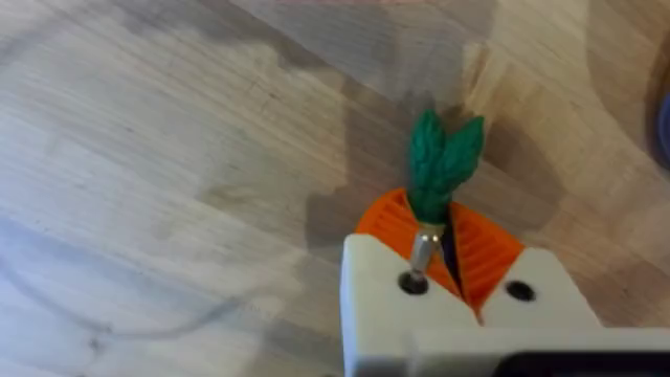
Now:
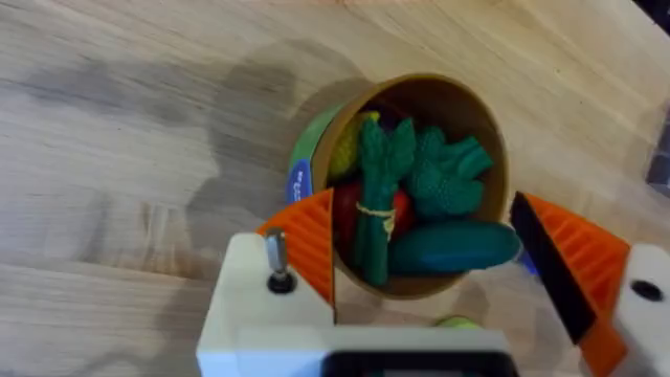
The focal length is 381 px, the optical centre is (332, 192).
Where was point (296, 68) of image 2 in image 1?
out of view
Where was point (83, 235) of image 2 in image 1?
[405, 67]
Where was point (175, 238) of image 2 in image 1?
[499, 106]
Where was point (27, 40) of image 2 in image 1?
out of view
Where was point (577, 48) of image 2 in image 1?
out of view
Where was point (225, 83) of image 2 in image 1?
out of view
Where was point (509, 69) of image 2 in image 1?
out of view
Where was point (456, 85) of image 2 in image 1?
out of view
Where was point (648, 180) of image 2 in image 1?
out of view
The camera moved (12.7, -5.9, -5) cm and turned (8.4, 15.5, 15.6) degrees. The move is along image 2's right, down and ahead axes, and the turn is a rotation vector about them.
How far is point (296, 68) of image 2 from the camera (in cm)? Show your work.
Match in image 1: out of view, so can't triangulate
Depth: about 28.4 cm
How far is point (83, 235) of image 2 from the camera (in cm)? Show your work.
Match in image 1: (405, 67)
Lens distortion: small
Corrected for the turn = (405, 67) rotated by (-8.4, -15.5, -15.6) degrees = (274, 126)
Shift in x = 274 - 83 = 191 px
Pixels from centre = 274 - 332 = -58 px
Depth = (focal length * move right - pixels from centre * move ahead) / shift = (381 * 12.7 - (-58) * (-5)) / 191 = (4838.7 - 290) / 191 = 4548.7 / 191 = 23.8 cm
